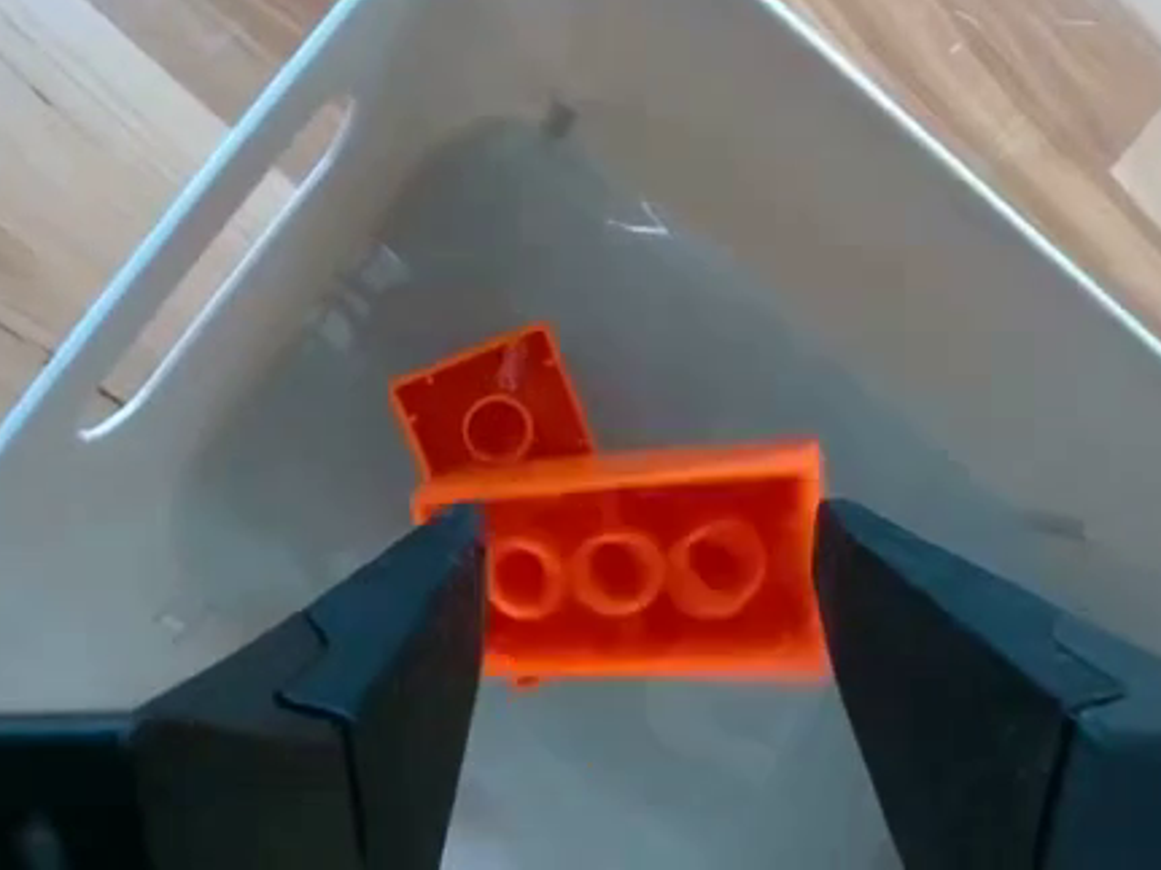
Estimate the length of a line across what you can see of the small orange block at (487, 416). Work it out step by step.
Actual size ~ 3.2 cm
Endpoints: (412, 447), (569, 384)
Size in pixels = sqrt((569 - 412)**2 + (447 - 384)**2) = 169 px
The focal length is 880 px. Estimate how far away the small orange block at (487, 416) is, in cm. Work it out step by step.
Distance from the camera = focal length * actual size / size in pixels = 880 * 3.2 / 169 = 16.7 cm
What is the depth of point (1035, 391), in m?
0.16
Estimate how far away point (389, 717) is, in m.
0.07
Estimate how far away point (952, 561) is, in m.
0.09
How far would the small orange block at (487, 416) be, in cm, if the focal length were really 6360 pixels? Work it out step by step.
Distance from the camera = focal length * actual size / size in pixels = 6360 * 3.2 / 169 = 120.4 cm
